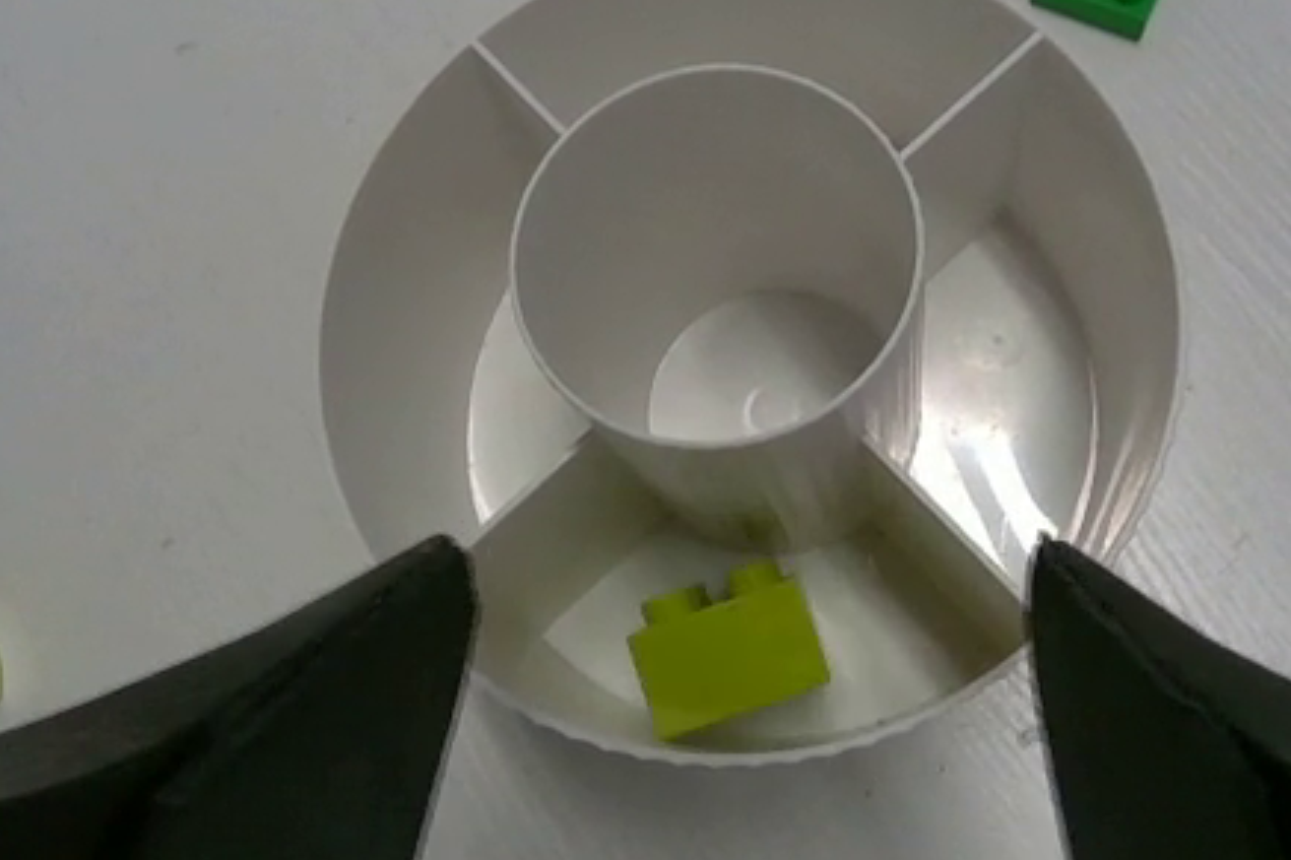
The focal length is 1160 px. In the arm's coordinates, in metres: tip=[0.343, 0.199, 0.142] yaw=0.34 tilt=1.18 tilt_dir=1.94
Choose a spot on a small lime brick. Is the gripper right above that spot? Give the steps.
Small lime brick: pixel (731, 648)
Going straight down, the gripper lands at: (782, 632)
Error right in the image ≈ -0.009 m
Error up in the image ≈ -0.003 m
Image right, in the arm's axes = (cos(yaw), sin(yaw)) = (cos(0.34), sin(0.34)) = (0.943, 0.333)
Image up, in the arm's axes = (-sin(yaw), cos(yaw)) = (-0.333, 0.943)
Move = error right × image right + error up × image up = -0.009 × (0.943, 0.333) + (-0.003) × (-0.333, 0.943) = (-0.007, -0.006) m
Target = tip + move = (0.343, 0.199) + (-0.007, -0.006) = (0.336, 0.193) m
Distance to move = √((-0.007)² + (-0.006)²) = 0.009 m
Lined up (within 0.02 m)? 0.009 < 0.02, so yes
